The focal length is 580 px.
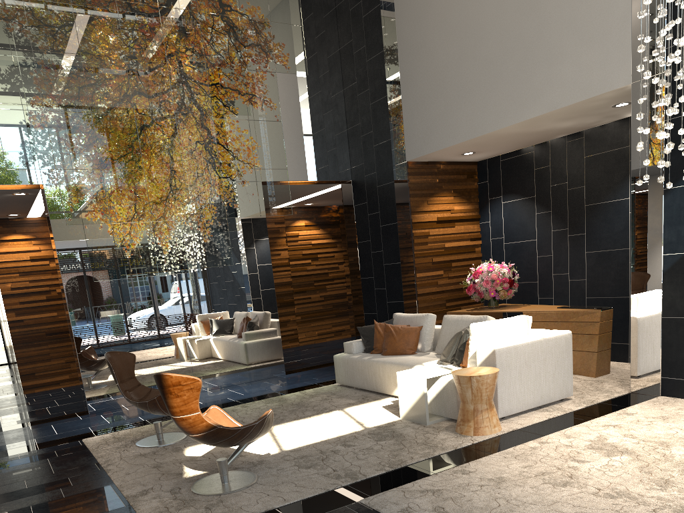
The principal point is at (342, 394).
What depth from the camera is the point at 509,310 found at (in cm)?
737

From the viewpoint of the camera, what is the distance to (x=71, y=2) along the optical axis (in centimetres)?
590

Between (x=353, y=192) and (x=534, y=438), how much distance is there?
576 centimetres

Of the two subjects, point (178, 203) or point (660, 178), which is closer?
point (660, 178)

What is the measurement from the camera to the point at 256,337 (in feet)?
27.6

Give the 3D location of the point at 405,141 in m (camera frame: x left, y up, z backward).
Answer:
(-0.85, 3.40, -7.72)

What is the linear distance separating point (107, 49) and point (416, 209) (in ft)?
13.5

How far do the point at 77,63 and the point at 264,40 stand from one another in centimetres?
223

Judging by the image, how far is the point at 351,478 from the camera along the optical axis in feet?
13.5

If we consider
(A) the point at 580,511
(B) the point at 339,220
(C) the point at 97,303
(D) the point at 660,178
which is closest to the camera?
(A) the point at 580,511

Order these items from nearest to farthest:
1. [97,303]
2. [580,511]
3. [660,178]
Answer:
[580,511] → [660,178] → [97,303]

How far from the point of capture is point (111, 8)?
609 cm

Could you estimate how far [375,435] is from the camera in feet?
16.7

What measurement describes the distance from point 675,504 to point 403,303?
18.6 ft

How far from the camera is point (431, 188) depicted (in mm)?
8016

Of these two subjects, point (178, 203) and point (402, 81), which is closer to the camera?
point (178, 203)

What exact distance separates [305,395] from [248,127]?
335cm

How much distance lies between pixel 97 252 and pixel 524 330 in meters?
5.20

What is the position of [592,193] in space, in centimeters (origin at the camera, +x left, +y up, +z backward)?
(-303, 244, -698)

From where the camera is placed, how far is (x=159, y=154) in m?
6.53

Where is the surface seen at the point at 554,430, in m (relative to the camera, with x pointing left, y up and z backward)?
(-1.75, -0.29, -4.74)

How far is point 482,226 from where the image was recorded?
28.1 feet

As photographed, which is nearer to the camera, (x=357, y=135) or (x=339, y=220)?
(x=357, y=135)
